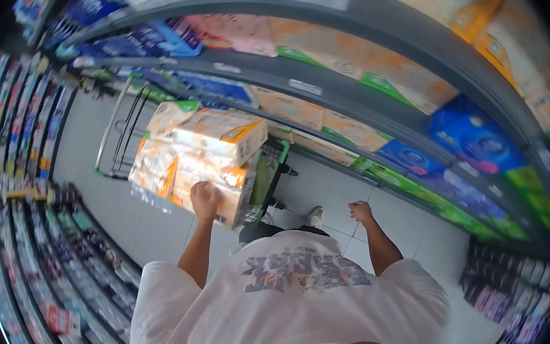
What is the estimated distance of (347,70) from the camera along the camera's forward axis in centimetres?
53.2

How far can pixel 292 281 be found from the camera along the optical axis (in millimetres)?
272

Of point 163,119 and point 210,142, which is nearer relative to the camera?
point 210,142

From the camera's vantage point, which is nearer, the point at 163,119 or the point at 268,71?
the point at 268,71

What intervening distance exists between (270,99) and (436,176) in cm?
78.9

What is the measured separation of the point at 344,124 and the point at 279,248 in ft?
1.806

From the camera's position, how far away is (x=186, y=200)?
2.225 ft

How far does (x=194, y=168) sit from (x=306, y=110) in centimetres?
47.0

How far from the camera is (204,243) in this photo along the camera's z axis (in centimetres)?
47.3

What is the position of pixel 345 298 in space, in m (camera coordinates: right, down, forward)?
(0.092, 0.162, 0.212)

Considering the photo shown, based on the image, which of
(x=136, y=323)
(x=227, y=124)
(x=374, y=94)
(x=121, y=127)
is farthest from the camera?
(x=121, y=127)

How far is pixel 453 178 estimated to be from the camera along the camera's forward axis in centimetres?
54.4

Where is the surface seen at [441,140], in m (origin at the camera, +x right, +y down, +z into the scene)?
(0.504, -0.102, 0.454)

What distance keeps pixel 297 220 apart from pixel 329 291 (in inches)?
46.03

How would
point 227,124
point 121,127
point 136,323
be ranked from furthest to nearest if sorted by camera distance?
point 121,127 → point 227,124 → point 136,323

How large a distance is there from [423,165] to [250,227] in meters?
0.763

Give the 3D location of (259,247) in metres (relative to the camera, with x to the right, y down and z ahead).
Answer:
(-0.032, 0.154, 0.394)

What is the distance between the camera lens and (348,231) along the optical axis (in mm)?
1360

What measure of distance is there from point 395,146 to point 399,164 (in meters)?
0.167

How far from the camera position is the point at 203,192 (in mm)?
578

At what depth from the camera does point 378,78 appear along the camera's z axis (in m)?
0.503

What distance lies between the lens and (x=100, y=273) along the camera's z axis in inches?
44.37

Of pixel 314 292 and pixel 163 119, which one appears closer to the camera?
pixel 314 292
